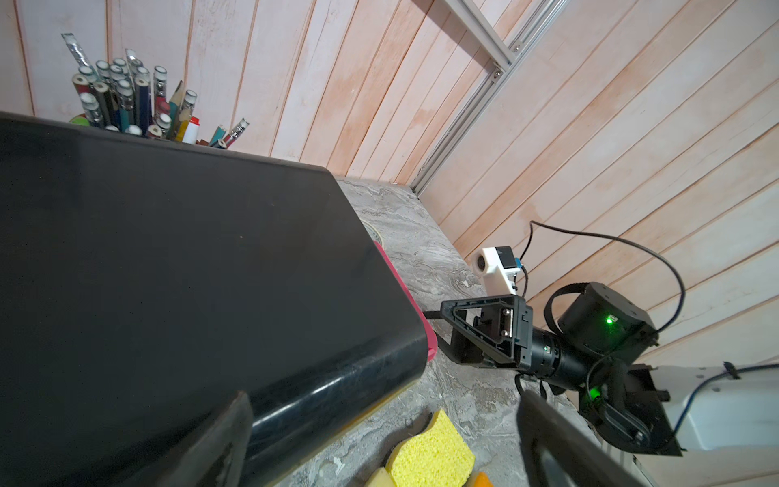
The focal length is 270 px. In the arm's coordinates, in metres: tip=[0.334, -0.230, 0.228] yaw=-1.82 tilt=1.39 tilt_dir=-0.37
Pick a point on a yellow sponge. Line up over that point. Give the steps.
Yellow sponge: pixel (434, 459)
Where the gripper would land: (337, 440)
Error right in the picture ≈ 0.182 m
Error up in the picture ≈ 0.054 m, ignoring height (the point only appears below the landing spot because of the viewpoint)
Picture right, in the arm's axes = (cos(yaw), sin(yaw)) = (cos(-1.82), sin(-1.82)) = (-0.247, -0.969)
Picture up, in the arm's axes = (-sin(yaw), cos(yaw)) = (0.969, -0.247)
Move = error right * picture right + error up * picture up = 0.182 * (-0.247, -0.969) + 0.054 * (0.969, -0.247) = (0.007, -0.190) m
Target = tip + move = (0.334, -0.230) + (0.007, -0.190) = (0.341, -0.420) m
Distance to move = sqrt(0.007^2 + (-0.190)^2) = 0.190 m
Lined up to begin with (within 0.02 m)? 0.190 >= 0.02, so no
